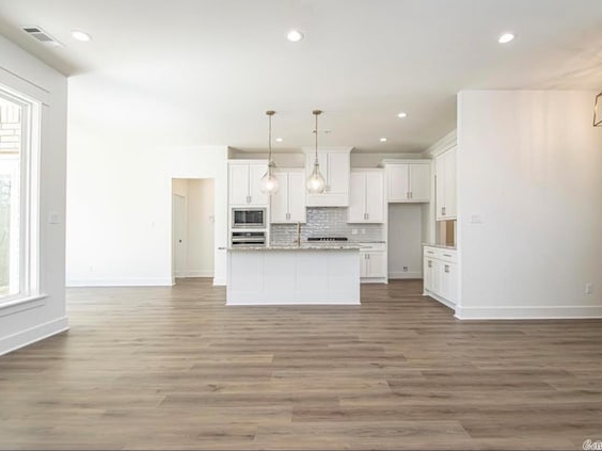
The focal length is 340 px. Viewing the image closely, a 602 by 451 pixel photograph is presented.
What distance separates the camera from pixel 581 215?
13.8ft

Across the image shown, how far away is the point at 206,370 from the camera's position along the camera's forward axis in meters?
2.72

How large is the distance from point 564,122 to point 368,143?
343cm

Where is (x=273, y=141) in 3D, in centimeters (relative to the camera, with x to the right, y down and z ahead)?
(-54, -171, 694)

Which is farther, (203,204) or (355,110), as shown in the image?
(203,204)

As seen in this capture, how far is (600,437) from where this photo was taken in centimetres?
176

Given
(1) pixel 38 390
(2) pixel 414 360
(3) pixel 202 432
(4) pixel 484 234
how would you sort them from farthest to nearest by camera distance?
(4) pixel 484 234 > (2) pixel 414 360 > (1) pixel 38 390 > (3) pixel 202 432

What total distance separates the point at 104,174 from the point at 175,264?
2437 millimetres

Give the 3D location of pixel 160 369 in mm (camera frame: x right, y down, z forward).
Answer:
(-1116, 1149, 2751)

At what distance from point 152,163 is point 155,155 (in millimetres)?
192

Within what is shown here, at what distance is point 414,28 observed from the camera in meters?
2.96

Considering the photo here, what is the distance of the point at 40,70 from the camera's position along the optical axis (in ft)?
11.9

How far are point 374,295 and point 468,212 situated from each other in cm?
227

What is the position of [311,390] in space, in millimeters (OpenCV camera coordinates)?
(72, 1135, 2341)

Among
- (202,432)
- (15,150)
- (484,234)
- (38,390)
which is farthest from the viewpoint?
(484,234)

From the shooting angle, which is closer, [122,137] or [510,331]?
[510,331]

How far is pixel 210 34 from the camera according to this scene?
3108mm

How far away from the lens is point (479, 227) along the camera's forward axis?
4271 mm

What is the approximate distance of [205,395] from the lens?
90.6 inches

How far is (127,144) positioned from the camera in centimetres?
717

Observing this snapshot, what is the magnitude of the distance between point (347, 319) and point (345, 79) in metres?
2.93

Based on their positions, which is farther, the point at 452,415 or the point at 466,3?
the point at 466,3

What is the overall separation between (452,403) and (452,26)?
9.81ft
